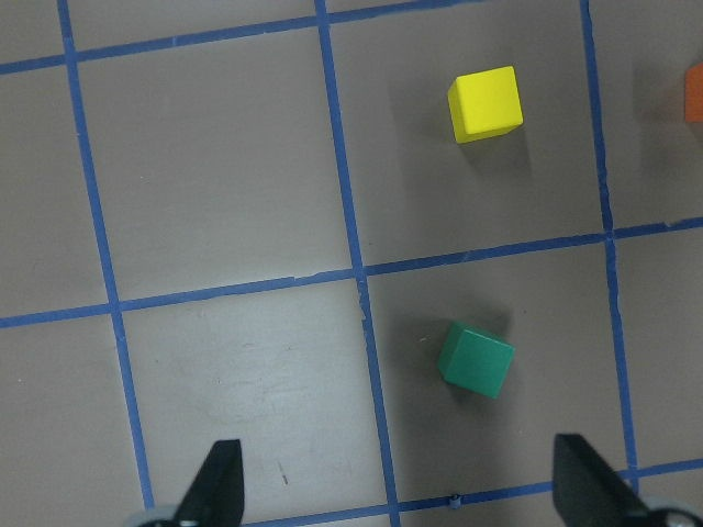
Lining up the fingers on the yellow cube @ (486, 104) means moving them 9.9 cm to the right and 16.4 cm up.
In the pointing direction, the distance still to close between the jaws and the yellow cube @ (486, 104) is 28.9 cm.
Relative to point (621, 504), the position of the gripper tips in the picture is higher.
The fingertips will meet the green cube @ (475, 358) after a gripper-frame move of 9.3 cm to the right, 5.4 cm down and 28.1 cm forward.
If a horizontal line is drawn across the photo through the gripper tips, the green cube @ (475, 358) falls above it.
